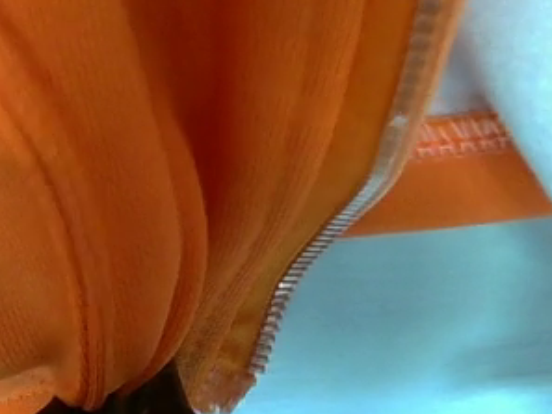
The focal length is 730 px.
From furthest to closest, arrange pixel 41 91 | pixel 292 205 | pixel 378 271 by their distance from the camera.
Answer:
pixel 378 271, pixel 292 205, pixel 41 91

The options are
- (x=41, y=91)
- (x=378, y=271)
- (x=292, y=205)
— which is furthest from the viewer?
(x=378, y=271)

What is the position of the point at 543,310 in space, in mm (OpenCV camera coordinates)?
(53, 21, 155)

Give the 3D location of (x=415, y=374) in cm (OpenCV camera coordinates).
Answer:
(3.0, 3.7, 16.4)

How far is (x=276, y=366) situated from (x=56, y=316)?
6.0 centimetres

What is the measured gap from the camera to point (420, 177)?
12.4cm

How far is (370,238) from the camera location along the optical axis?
5.40 inches

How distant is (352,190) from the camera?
116mm

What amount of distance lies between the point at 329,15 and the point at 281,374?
0.09 m

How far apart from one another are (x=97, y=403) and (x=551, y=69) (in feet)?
0.26

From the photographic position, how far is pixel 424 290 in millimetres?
147

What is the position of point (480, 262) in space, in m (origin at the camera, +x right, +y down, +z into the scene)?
(0.038, 0.011, 0.144)

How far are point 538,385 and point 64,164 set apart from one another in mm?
125

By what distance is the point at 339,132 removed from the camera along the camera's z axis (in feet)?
0.35

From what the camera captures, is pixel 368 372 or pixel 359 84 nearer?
pixel 359 84

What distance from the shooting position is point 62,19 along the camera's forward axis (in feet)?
0.29

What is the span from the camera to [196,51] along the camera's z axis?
99mm

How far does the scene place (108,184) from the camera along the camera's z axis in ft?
0.33

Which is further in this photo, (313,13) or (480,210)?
(480,210)

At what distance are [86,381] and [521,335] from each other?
9.4 centimetres

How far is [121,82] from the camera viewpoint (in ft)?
0.31

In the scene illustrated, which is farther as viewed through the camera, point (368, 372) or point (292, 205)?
point (368, 372)
